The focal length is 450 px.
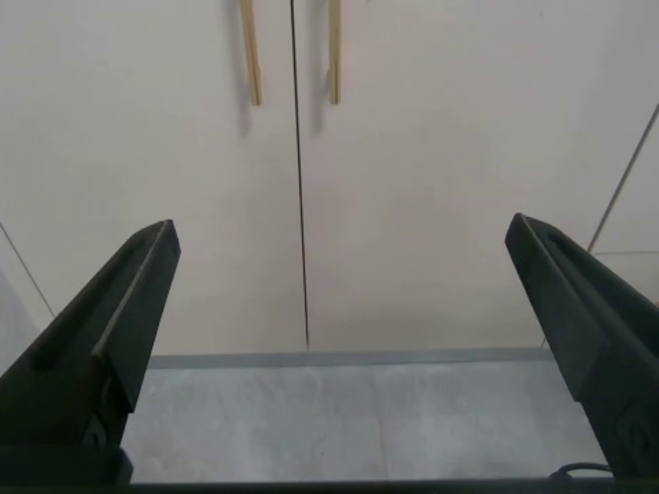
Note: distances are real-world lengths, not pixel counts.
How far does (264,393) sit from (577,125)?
2.074 ft

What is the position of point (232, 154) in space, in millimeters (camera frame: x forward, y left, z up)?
(513, 111, 105)

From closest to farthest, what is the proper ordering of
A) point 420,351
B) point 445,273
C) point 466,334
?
point 445,273, point 466,334, point 420,351

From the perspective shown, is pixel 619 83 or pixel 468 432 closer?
pixel 619 83

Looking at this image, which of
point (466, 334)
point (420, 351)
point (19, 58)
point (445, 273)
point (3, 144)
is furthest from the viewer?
point (420, 351)

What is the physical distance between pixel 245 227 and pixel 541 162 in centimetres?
36.6

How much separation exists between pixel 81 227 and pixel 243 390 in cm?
40.8

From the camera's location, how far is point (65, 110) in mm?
471

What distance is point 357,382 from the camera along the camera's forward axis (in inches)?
32.62

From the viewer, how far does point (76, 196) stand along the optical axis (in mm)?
541

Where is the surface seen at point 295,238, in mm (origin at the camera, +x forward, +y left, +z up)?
(598, 45, 12)

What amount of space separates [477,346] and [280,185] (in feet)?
1.471

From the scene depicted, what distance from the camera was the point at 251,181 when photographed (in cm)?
53.8

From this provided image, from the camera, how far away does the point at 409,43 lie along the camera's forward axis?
1.452ft

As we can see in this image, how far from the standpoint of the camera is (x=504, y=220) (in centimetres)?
59.5

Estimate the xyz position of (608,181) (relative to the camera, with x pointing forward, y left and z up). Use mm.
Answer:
(562, -338, 79)

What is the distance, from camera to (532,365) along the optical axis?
0.864m

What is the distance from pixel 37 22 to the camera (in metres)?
0.414

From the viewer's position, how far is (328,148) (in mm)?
514

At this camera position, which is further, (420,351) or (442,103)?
(420,351)

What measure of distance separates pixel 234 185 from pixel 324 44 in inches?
7.59

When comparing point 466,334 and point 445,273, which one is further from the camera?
point 466,334

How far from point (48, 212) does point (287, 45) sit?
1.196 ft
